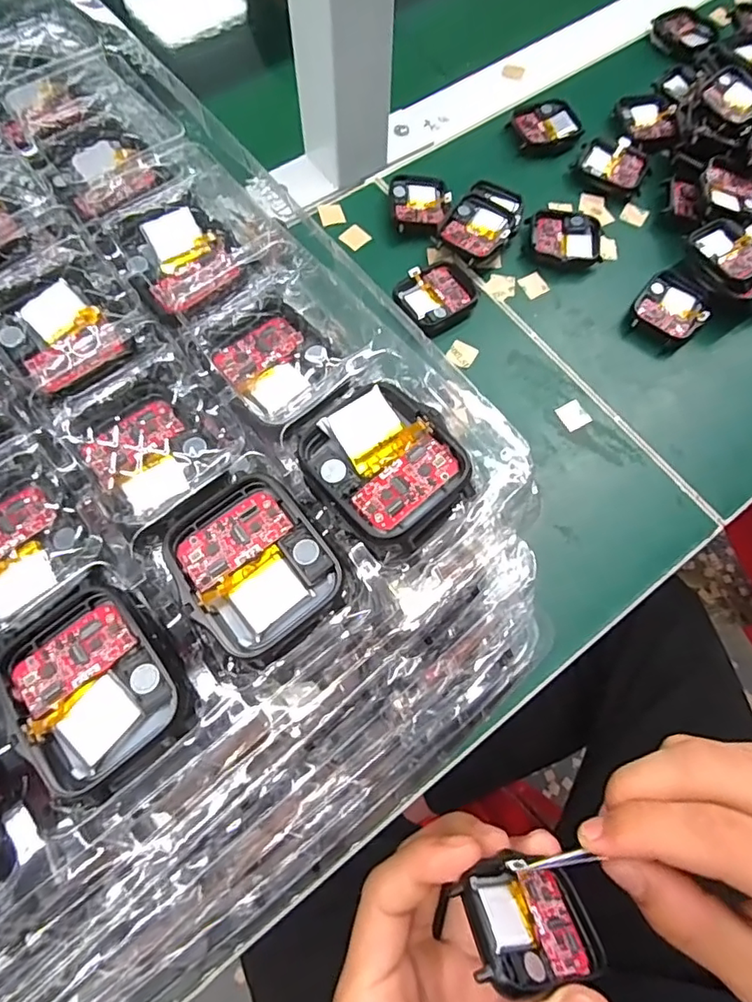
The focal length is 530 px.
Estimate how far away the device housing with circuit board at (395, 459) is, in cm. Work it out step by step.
Edges: (324, 403), (440, 521)
True span: about 4.7 cm
Span in the image = sqrt((440 - 324)^2 + (521 - 403)^2) = 165 px
Depth = focal length * true span / span in the image = 530 * 4.7 / 165 = 15.1 cm
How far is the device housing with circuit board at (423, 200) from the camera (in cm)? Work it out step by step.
Edges: (390, 202), (451, 202)
True span: about 3.9 cm
Span in the image = 451 - 390 = 61 px
Depth = focal length * true span / span in the image = 530 * 3.9 / 61 = 33.9 cm
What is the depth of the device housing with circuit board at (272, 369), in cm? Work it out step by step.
Edges: (209, 330), (289, 415)
True span: about 3.9 cm
Span in the image = sqrt((289 - 209)^2 + (415 - 330)^2) = 117 px
Depth = focal length * true span / span in the image = 530 * 3.9 / 117 = 17.7 cm
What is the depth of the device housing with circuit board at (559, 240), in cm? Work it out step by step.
Edges: (526, 240), (601, 240)
True span: about 4.6 cm
Span in the image = 601 - 526 = 75 px
Depth = focal length * true span / span in the image = 530 * 4.6 / 75 = 32.5 cm
